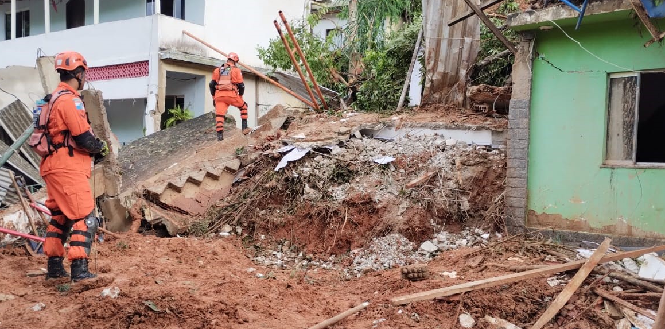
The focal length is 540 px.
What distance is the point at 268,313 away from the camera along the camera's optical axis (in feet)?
14.1

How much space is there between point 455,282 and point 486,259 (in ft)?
2.67

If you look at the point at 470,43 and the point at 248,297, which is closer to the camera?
the point at 248,297

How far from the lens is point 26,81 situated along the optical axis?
10.4 meters

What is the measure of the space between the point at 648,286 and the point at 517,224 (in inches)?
76.0

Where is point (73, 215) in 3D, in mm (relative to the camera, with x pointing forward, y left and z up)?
(4479, 2132, -420)

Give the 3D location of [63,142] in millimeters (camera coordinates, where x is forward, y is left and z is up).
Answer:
(4533, 2236, 186)

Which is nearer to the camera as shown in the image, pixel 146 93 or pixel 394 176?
pixel 394 176

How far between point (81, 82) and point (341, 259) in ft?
10.9

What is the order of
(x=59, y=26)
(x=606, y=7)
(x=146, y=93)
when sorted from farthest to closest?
(x=59, y=26)
(x=146, y=93)
(x=606, y=7)

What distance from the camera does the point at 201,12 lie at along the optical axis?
14.1 meters

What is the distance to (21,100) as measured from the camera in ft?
32.6

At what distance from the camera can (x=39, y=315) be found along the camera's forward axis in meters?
3.89

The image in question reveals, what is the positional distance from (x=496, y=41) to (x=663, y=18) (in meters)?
3.54

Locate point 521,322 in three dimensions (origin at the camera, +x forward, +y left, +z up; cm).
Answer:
(417, -144, -120)

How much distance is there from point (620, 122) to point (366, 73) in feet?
20.3

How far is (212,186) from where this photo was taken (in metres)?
7.85

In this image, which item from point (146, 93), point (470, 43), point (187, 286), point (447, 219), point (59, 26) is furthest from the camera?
point (59, 26)

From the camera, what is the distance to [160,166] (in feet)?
26.6

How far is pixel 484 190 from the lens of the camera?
678 cm

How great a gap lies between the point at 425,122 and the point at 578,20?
111 inches

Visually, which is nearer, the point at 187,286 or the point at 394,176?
the point at 187,286

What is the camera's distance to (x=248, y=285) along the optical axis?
16.3 ft
